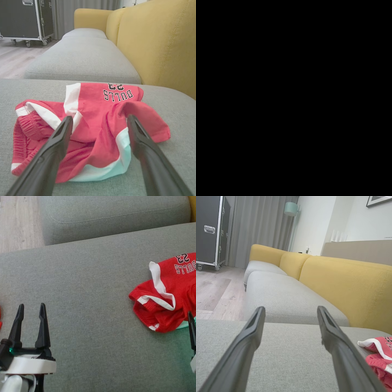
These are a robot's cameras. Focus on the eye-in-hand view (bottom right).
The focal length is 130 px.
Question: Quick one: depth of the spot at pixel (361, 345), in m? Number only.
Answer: 0.40

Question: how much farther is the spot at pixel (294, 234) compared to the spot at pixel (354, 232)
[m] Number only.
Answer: 1.45

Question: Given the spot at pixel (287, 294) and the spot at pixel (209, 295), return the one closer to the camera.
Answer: spot at pixel (287, 294)

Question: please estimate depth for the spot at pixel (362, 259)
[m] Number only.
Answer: 1.24

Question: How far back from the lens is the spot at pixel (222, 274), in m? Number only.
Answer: 2.33

